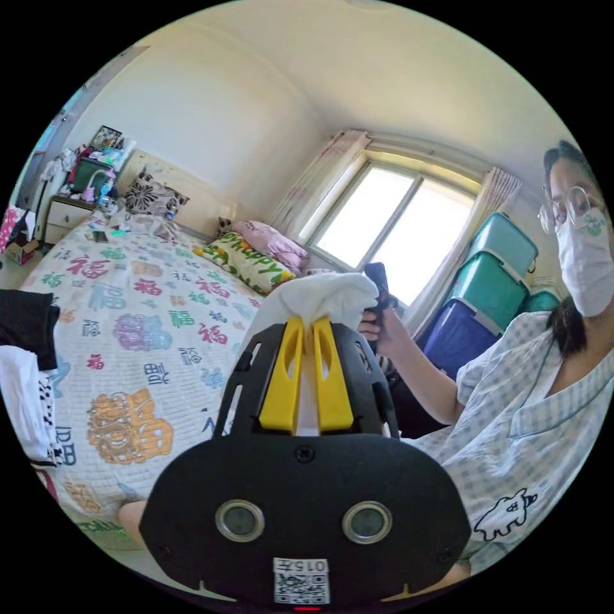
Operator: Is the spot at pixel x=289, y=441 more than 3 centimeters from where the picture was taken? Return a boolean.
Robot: true
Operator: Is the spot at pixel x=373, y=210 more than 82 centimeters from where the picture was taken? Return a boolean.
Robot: true
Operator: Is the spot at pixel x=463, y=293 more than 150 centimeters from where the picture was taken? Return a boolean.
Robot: false
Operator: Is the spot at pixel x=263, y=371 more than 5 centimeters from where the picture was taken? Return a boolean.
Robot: true
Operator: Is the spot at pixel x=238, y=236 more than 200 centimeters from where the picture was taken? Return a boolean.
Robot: false
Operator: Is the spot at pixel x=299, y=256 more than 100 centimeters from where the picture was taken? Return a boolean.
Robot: true
